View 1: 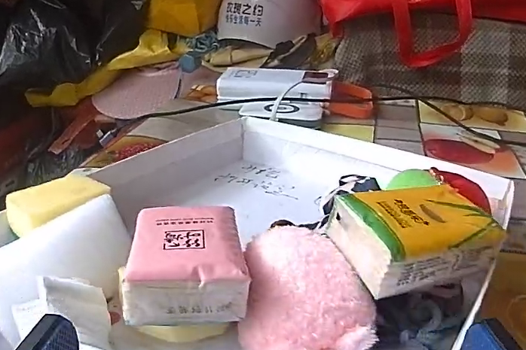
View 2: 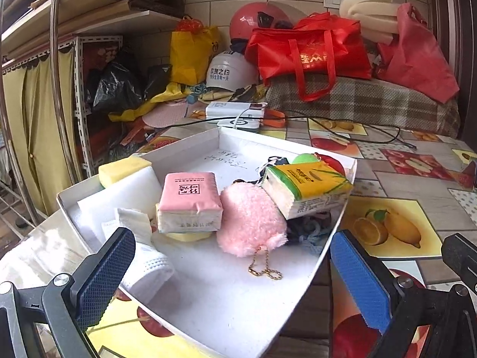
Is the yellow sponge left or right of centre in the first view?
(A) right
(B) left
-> (B)
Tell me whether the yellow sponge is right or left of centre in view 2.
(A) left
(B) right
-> (A)
